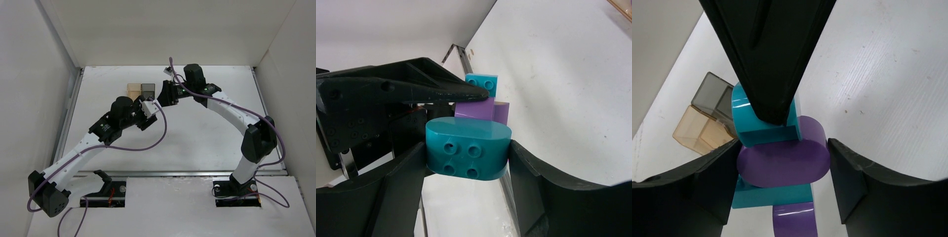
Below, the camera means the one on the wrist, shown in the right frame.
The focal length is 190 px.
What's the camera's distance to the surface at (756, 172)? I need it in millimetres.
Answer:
128 millimetres
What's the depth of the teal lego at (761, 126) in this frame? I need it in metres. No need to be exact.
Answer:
0.10 metres
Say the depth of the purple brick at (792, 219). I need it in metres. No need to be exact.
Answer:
0.14 metres
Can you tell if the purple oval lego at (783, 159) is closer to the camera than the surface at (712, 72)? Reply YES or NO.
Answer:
YES
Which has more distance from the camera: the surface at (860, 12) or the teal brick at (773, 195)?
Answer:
The surface at (860, 12)
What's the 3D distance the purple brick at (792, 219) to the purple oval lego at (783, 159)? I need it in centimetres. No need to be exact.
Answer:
5 centimetres
